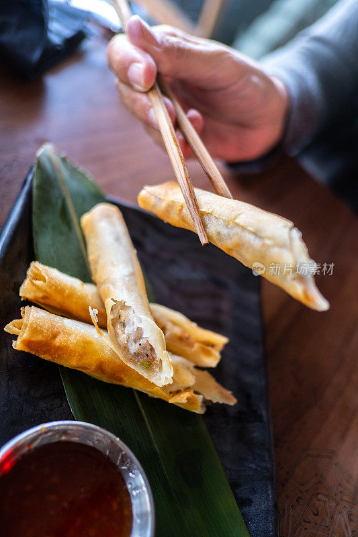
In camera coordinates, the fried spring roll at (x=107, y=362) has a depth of 307 mm.
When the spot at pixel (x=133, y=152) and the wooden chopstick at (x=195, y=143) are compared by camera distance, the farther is the spot at pixel (x=133, y=152).
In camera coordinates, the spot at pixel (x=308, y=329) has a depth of 414 mm.
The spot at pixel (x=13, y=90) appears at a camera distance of 473 mm.
